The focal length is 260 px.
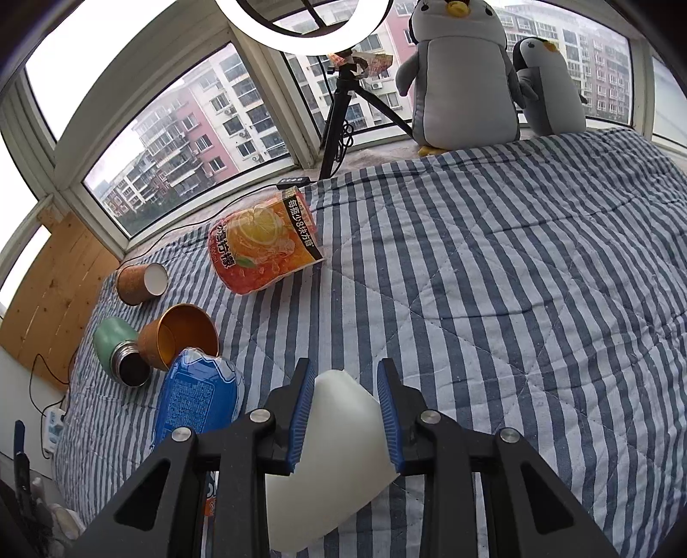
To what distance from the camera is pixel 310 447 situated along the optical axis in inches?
4.09

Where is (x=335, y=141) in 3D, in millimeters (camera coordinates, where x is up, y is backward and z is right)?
(237, -350, -13)

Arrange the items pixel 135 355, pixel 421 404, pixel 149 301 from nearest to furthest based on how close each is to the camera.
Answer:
pixel 421 404 → pixel 135 355 → pixel 149 301

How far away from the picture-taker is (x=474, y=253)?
0.211 metres

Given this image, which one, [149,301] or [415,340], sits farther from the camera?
[149,301]

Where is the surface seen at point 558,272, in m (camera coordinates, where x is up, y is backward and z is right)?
(0.022, -0.170, 0.182)

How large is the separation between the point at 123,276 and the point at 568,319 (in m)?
0.571

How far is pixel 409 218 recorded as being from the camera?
26.3cm

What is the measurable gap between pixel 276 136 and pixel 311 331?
17.67 inches

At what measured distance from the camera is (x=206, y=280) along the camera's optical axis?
329mm

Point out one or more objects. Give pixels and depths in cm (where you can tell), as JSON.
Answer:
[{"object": "ring light tripod", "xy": [335, 118]}, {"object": "white cup", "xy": [333, 455], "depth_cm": 10.2}, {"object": "green flask", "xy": [116, 352]}, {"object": "orange juice bottle", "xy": [262, 245], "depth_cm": 21.6}, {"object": "brown paper cup", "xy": [178, 337], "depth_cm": 23.4}, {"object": "blanket", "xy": [494, 266], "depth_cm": 19.6}]

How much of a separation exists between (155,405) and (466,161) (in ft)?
1.595

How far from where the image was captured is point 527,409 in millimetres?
128

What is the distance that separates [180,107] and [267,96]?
0.216m

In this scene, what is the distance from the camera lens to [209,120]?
0.414 meters

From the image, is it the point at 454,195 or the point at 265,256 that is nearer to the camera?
the point at 265,256

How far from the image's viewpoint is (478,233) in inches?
8.74

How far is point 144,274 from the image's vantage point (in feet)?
1.040
